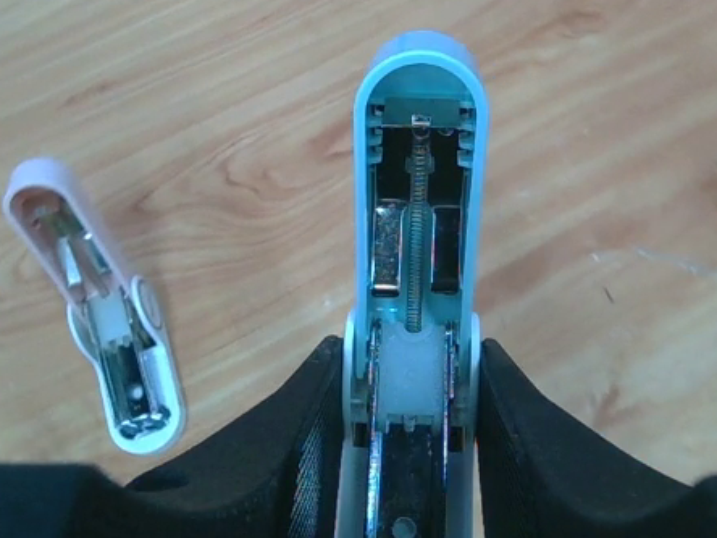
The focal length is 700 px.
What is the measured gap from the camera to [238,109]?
0.32 meters

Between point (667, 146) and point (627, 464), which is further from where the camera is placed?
point (667, 146)

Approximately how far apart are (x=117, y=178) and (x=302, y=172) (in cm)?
8.2

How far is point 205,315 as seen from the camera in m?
0.29

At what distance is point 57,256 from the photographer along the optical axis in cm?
25.6

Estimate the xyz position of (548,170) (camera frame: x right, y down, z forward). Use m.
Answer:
(0.082, -0.043, 0.296)

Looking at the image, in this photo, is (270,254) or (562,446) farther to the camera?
(270,254)

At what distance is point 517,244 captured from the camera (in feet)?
0.93

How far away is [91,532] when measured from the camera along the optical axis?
3.5 cm

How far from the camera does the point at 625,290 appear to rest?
0.27 meters

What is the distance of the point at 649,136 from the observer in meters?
0.30

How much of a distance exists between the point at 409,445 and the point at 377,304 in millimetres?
26

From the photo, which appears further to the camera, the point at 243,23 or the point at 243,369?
the point at 243,23

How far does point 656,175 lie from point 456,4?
0.13 m

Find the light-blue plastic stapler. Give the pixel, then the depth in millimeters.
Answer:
(419, 162), 119 millimeters

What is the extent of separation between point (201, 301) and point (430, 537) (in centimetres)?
18.9

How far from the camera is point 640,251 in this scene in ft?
0.91

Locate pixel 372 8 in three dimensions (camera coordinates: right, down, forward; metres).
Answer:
(0.007, -0.126, 0.337)
